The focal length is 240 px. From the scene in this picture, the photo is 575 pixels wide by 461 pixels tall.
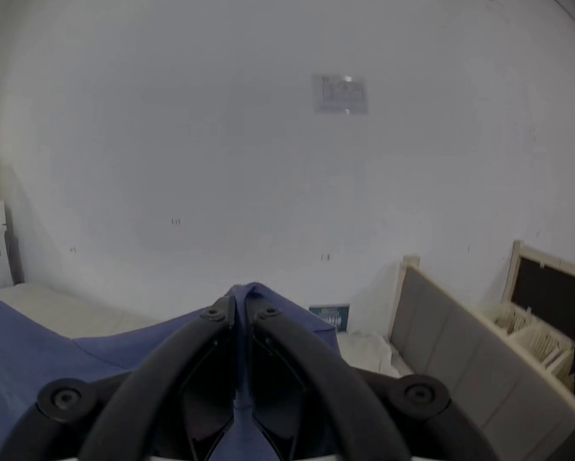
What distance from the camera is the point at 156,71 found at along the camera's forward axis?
78.4 cm

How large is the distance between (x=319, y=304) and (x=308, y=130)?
70.3cm

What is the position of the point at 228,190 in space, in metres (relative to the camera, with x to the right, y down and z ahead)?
(-0.226, -0.154, 0.910)

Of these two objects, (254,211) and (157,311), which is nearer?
(254,211)

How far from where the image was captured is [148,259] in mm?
955

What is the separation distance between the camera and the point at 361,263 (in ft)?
3.242

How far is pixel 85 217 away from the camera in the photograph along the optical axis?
35.73 inches

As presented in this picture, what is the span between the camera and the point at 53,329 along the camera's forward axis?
25.36 inches

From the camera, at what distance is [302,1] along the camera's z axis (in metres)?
0.745

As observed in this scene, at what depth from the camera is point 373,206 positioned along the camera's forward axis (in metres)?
0.943

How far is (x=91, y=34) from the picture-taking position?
0.692 m

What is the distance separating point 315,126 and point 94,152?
3.302 feet

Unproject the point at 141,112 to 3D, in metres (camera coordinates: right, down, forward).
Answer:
(-0.616, -0.492, 0.822)

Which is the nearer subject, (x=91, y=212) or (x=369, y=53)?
(x=369, y=53)

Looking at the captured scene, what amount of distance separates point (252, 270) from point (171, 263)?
1.143 ft

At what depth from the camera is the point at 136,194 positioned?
2.943 feet

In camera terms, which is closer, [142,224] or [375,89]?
[375,89]

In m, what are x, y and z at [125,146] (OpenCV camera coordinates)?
(-0.696, -0.351, 0.850)

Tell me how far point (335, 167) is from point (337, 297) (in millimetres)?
532

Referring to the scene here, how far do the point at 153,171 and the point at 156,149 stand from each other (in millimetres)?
95

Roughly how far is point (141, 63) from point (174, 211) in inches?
27.86
